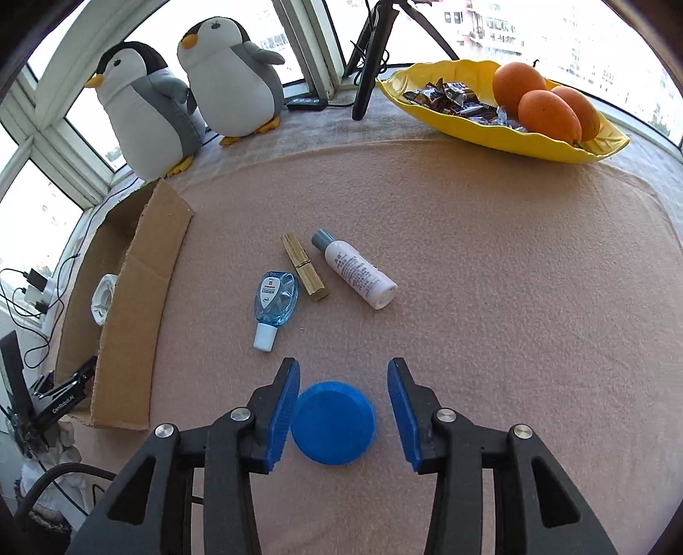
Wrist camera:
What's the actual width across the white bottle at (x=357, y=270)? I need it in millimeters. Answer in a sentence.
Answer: The white bottle at (x=357, y=270) measures 18 millimeters across.
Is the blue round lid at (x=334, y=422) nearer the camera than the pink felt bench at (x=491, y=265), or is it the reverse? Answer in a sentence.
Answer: For the blue round lid at (x=334, y=422) versus the pink felt bench at (x=491, y=265), closer to the camera is the blue round lid.
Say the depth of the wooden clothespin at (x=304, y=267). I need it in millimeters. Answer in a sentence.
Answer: The wooden clothespin at (x=304, y=267) lies at roughly 180 millimeters from the camera.
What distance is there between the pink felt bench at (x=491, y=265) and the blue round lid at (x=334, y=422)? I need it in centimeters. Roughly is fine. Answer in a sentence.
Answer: The distance of the pink felt bench at (x=491, y=265) from the blue round lid at (x=334, y=422) is about 14 centimeters.
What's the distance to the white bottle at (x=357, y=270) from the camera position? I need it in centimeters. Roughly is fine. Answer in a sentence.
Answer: The white bottle at (x=357, y=270) has a depth from the camera of 16 centimeters.
